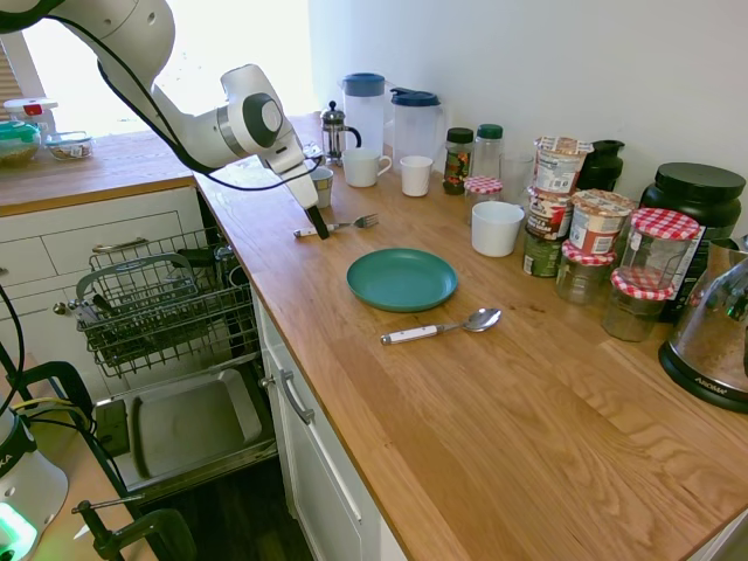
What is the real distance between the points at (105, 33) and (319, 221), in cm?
47.3
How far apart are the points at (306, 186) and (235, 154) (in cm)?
13.6
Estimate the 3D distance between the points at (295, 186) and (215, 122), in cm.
16.8
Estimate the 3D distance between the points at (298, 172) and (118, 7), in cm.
36.7
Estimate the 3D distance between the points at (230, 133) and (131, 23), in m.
0.221
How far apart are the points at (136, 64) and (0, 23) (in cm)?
18.3
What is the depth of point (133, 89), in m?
0.613
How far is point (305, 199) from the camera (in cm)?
83.8
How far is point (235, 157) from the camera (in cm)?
76.1
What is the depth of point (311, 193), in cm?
83.7
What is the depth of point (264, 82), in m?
0.790
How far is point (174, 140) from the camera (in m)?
0.731
